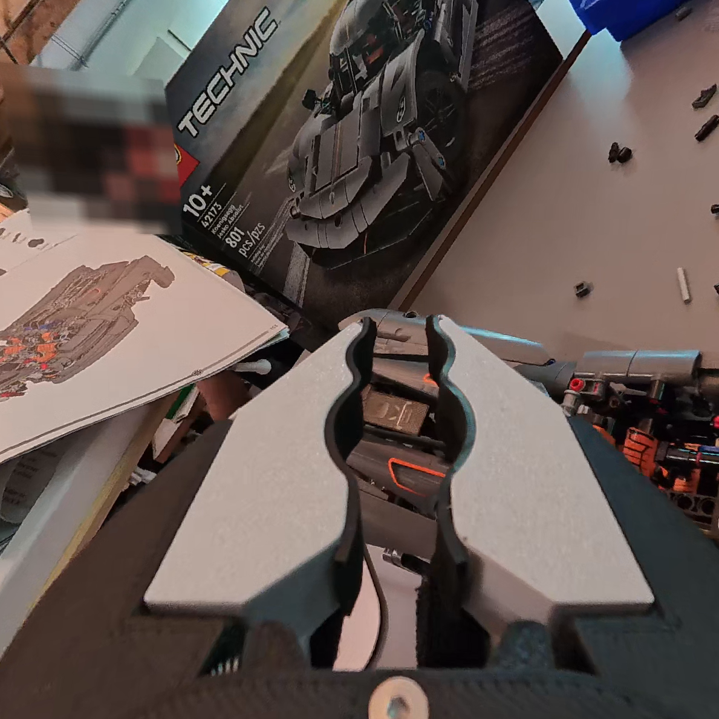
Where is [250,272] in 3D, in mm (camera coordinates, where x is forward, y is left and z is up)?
(451, 95, 76)

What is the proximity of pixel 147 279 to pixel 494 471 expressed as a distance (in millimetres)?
336

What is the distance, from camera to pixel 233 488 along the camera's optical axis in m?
0.081

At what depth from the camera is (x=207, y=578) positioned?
67 mm

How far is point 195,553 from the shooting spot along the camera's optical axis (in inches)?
2.78

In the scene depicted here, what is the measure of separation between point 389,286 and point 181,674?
46.2 cm

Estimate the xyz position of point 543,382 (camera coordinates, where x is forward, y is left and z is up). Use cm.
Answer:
(22.0, -8.7, -1.2)

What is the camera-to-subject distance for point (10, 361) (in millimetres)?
308

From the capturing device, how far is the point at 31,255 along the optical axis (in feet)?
1.256

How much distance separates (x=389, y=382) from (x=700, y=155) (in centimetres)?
24.7

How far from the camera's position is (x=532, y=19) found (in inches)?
19.15

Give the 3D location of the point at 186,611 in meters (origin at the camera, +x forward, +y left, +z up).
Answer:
(0.064, 0.022, -0.033)

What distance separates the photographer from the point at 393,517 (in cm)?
20.3

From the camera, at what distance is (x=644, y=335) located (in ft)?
0.810

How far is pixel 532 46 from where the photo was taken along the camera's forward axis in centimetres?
49.3
